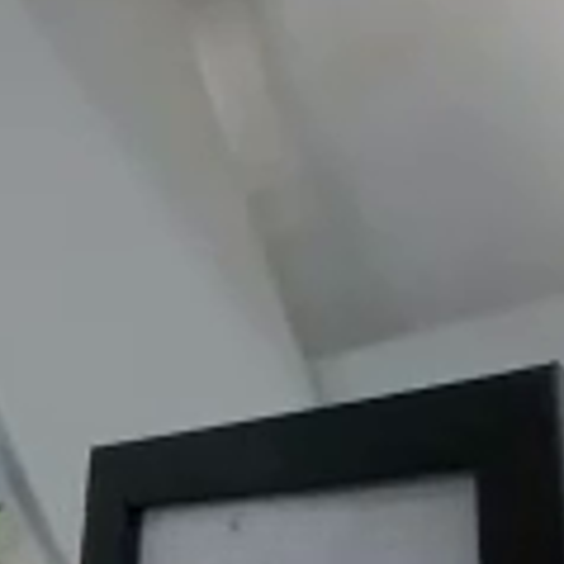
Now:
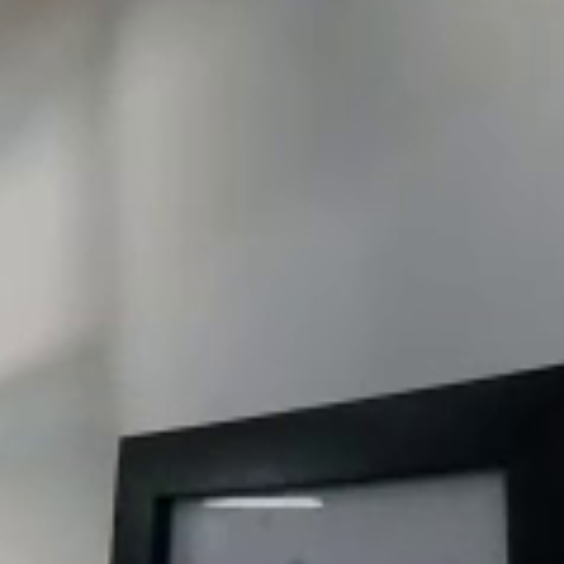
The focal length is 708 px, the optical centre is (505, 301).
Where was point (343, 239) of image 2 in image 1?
[493, 82]
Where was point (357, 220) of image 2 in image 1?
[501, 70]
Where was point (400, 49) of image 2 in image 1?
out of view
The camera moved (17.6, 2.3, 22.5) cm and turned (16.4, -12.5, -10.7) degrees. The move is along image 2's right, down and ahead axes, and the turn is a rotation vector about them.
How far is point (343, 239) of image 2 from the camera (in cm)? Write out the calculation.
Same point in image 1: (493, 82)
Lens distortion: small
With the camera's turn undone = (493, 82) rotated by (-16.4, 12.5, 10.7) degrees = (668, 304)
Shift in x = 668 - 343 = 325 px
Pixels from centre = 668 - 505 = 163 px
Depth = (focal length · move right - pixels from centre · move ahead) / shift = (708 · 17.6 - 163 · 22.5) / 325 = (12460.8 - 3667.5) / 325 = 8793.3 / 325 = 27.1 cm
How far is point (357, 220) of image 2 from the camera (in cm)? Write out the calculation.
Same point in image 1: (501, 70)
Lens distortion: small
With the camera's turn undone = (501, 70) rotated by (-16.4, 12.5, 10.7) degrees = (678, 294)
Shift in x = 678 - 357 = 321 px
Pixels from centre = 678 - 505 = 173 px
Depth = (focal length · move right - pixels from centre · move ahead) / shift = (708 · 17.6 - 173 · 22.5) / 321 = (12460.8 - 3892.5) / 321 = 8568.3 / 321 = 26.7 cm
